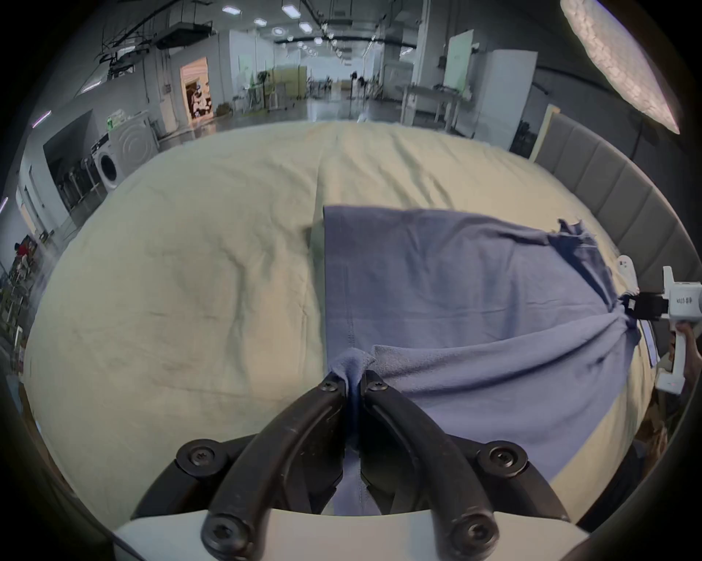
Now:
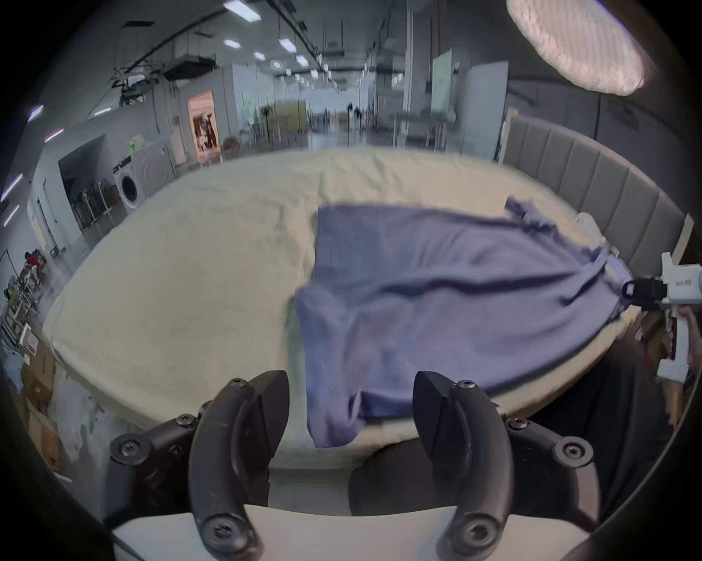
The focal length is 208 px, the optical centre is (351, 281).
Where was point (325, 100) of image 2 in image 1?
[328, 67]
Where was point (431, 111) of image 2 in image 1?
[444, 88]
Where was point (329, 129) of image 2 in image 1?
[330, 96]
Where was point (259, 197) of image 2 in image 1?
[199, 234]
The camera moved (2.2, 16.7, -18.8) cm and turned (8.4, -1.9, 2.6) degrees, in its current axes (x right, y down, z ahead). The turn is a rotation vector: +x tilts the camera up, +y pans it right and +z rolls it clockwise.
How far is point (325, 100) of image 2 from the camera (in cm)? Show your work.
Match in image 1: (328, 67)
Lens distortion: too large to triangulate
Depth ≈ 463.1 cm
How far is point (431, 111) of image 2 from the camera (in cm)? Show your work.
Match in image 1: (444, 88)
Lens distortion: too large to triangulate
Depth ≈ 253.9 cm
